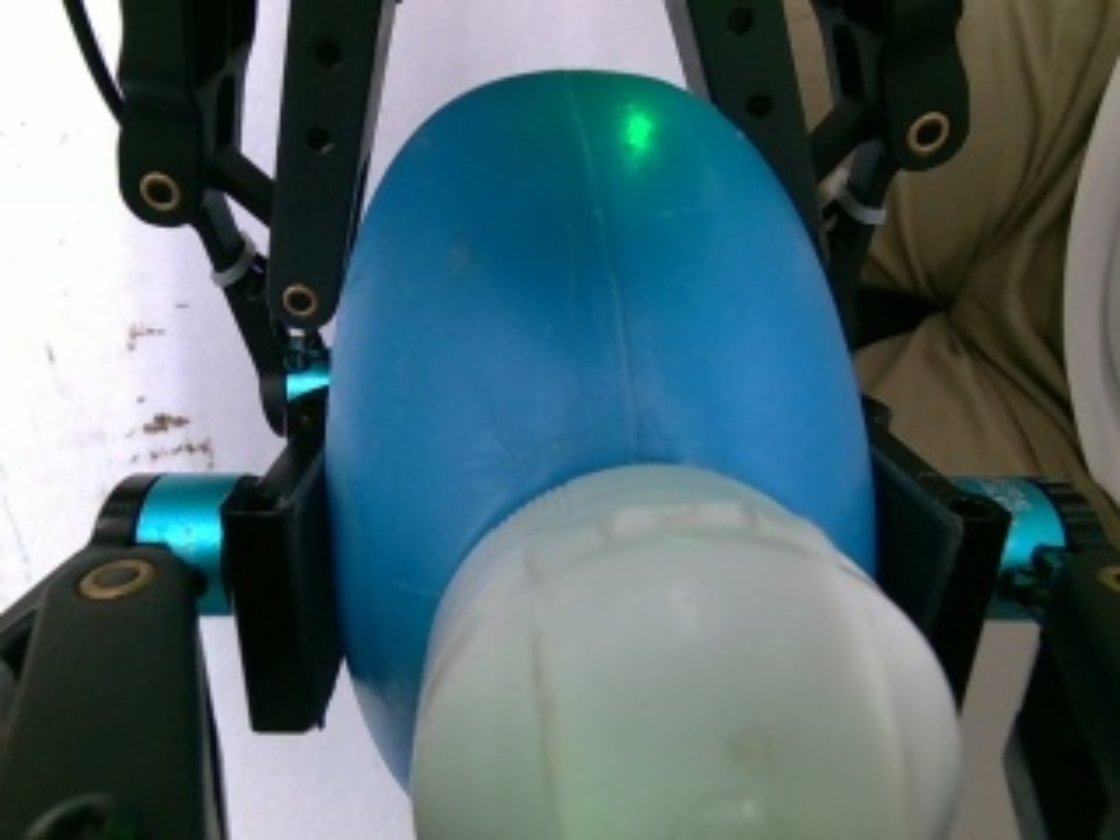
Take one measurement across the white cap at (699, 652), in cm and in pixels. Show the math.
True span ≈ 3.8 cm
Edges: (428, 652), (929, 652)
Span in the image = 929 − 428 = 501 px
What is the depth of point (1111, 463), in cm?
38.3
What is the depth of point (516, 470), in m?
0.072
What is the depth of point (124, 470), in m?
0.280
